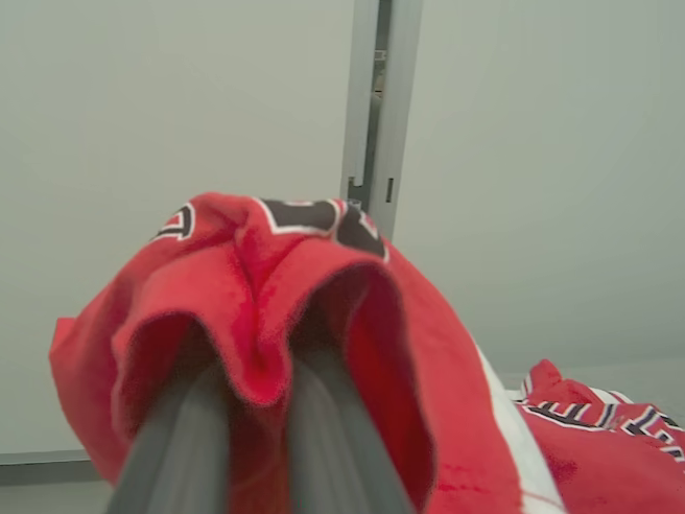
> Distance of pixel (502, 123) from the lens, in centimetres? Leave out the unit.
73.5
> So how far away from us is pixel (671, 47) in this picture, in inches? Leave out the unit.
29.6
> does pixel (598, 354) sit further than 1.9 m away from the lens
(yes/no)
no
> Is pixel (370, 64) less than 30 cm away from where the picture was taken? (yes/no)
no
